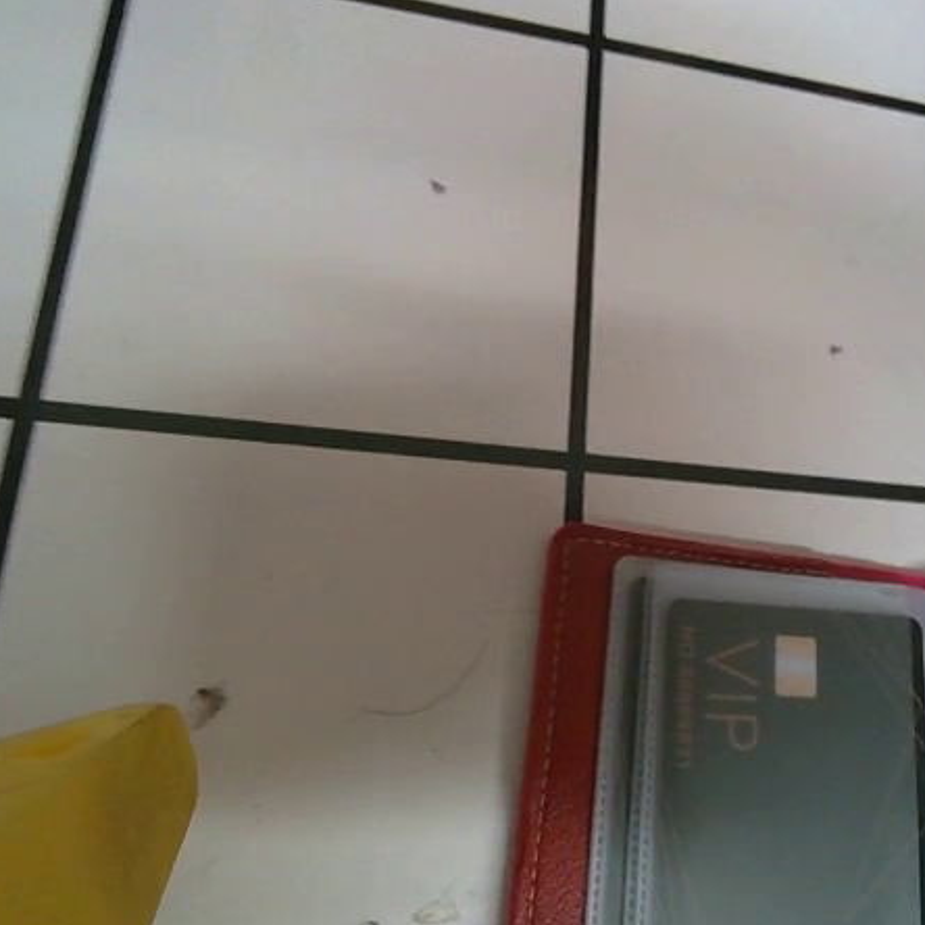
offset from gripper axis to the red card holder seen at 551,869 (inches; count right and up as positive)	[-0.3, -2.3]
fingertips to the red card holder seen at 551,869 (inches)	2.6
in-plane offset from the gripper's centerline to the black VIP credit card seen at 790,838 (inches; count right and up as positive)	[1.4, -2.2]
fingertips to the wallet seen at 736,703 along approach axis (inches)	1.8
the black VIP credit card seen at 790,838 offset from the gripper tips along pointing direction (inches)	1.3
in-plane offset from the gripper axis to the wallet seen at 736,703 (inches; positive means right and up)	[1.0, -1.4]
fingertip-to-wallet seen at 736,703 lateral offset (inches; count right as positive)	1.0
